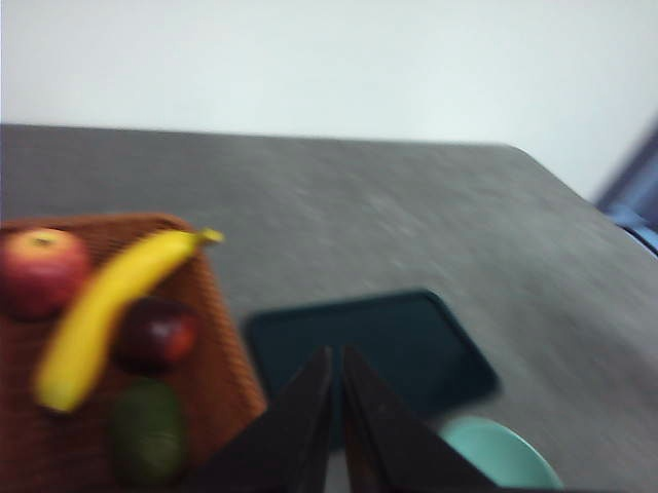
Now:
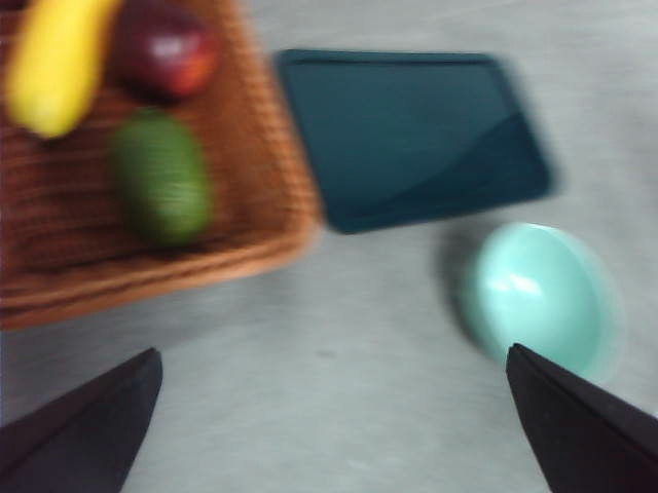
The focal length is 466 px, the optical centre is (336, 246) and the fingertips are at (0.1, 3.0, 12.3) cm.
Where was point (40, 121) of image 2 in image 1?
[58, 400]
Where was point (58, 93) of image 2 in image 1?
[74, 377]
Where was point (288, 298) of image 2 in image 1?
out of view
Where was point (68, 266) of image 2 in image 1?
out of view
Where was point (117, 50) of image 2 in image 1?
[123, 338]
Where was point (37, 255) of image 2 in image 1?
out of view
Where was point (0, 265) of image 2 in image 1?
out of view
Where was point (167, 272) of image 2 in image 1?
out of view
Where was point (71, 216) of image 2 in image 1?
[70, 478]
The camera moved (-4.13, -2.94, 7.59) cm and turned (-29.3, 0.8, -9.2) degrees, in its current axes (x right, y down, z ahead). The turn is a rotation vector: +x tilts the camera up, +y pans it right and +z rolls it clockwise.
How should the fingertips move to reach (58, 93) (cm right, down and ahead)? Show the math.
Same point in image 1: (74, 377)
Lens distortion: small
With the camera's turn undone = (74, 377) rotated by (29.3, -0.8, 9.2) degrees = (64, 89)
Shift in x = 64 − 58 = 6 px, too small to triangulate
Depth by eye ≈ 26.8 cm
Right of the camera = (x − centre x) × depth ÷ focal length = (58 − 336) × 26.8 ÷ 466 = -16.0 cm
Down from the camera = (y − centre y) × depth ÷ focal length = (93 − 246) × 26.8 ÷ 466 = -8.8 cm
Offset = (right, down, depth) − fingertips = (-16.0, -8.8, 26.8) − (0.1, 3.0, 12.3) = (-16.1, -11.8, 14.5) cm
Between the fingers? no
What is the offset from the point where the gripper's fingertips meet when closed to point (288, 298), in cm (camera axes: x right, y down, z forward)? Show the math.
Same point in image 1: out of view, so can't triangulate
Depth by eye ≈ 32.6 cm
Right of the camera = (x − centre x) × depth ÷ focal length = (288 − 336) × 32.6 ÷ 466 = -3.4 cm
Down from the camera = (y − centre y) × depth ÷ focal length = (298 − 246) × 32.6 ÷ 466 = 3.6 cm
Offset = (right, down, depth) − fingertips = (-3.4, 3.6, 32.6) − (0.1, 3.0, 12.3) = (-3.5, 0.6, 20.3) cm
Between the fingers? no
